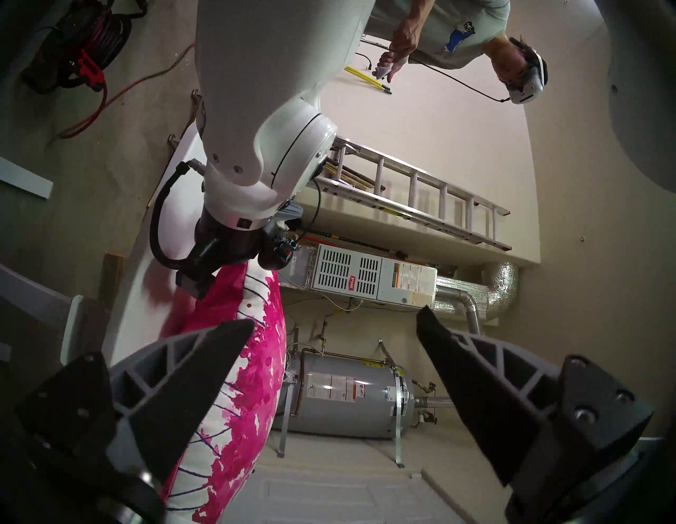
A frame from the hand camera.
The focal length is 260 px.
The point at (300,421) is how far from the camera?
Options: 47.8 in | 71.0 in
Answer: 71.0 in
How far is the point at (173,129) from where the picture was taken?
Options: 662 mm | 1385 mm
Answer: 1385 mm
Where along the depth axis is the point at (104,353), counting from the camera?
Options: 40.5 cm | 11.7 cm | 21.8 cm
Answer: 21.8 cm
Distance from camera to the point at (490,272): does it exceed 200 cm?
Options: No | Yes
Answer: Yes
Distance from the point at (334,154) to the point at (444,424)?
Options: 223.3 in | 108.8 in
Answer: 108.8 in
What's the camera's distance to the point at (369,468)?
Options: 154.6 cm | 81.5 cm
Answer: 154.6 cm
